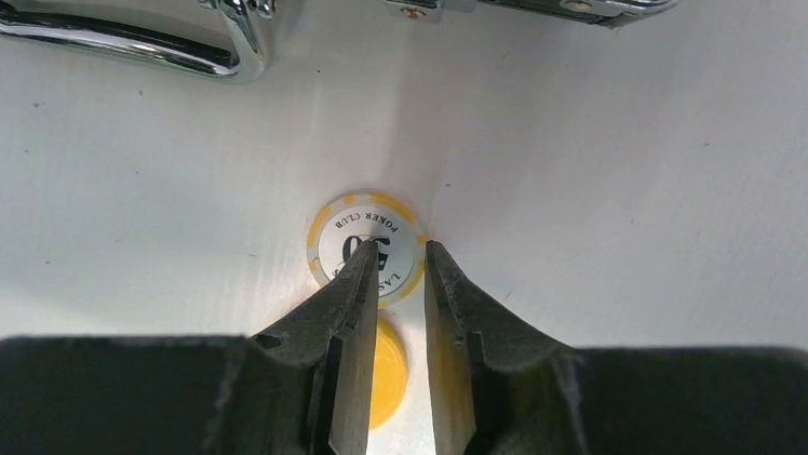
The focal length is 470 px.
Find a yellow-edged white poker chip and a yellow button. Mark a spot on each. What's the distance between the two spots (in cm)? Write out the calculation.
Yellow-edged white poker chip: at (366, 216), depth ≈ 15.1 cm
Yellow button: at (388, 384), depth ≈ 16.1 cm
Offset in the image plane ≈ 5.9 cm
Depth offset = 16.1 - 15.1 = 1.0 cm
Straight-line distance = √(offset in the image plane² + depth offset²) = √(5.9² + 1.0²) = 6.0 cm
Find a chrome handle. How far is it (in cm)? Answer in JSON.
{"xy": [108, 38], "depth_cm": 13.7}
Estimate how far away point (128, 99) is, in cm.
15.1
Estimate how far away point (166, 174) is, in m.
0.156
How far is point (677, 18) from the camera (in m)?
0.133
